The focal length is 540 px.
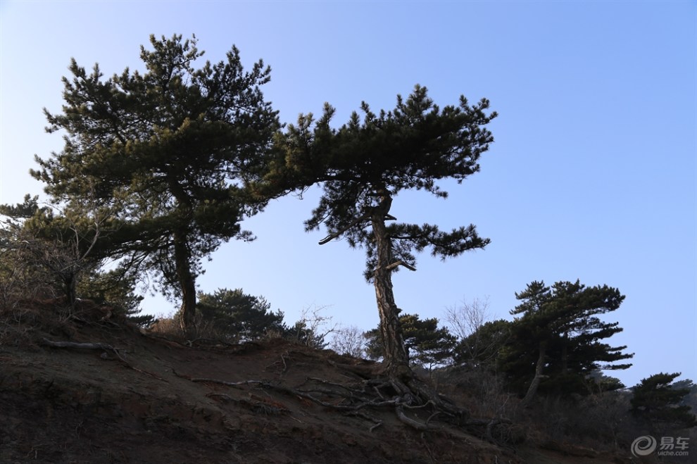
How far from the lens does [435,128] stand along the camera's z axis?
1256cm

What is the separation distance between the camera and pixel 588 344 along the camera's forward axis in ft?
99.6

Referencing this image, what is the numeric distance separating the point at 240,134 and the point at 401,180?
5.03 meters

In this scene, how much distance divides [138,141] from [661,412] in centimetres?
3134

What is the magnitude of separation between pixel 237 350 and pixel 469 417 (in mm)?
5414

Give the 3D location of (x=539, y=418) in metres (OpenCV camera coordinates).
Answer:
(9.31, 9.09, 26.19)

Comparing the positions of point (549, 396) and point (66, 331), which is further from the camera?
point (549, 396)

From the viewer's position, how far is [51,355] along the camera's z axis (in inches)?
307

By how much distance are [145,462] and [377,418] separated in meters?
5.06

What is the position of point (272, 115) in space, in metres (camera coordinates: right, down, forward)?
(-2.49, -3.83, 17.72)

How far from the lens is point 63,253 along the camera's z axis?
370 inches

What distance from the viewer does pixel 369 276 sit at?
14.3 meters

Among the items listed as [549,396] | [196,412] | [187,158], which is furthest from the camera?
[549,396]

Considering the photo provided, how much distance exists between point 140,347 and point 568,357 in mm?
26824

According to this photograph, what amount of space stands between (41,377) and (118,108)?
37.3 ft

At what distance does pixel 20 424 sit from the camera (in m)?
5.84

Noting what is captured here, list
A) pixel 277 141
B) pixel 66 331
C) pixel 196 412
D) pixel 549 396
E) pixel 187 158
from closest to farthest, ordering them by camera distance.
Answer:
pixel 196 412, pixel 66 331, pixel 277 141, pixel 187 158, pixel 549 396

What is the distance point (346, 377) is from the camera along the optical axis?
11.8 m

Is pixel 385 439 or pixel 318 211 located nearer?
pixel 385 439

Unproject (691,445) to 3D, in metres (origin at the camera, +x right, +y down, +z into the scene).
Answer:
(19.46, 12.12, 30.55)

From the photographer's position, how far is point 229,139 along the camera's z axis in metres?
15.4

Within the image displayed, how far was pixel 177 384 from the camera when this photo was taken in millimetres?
8438
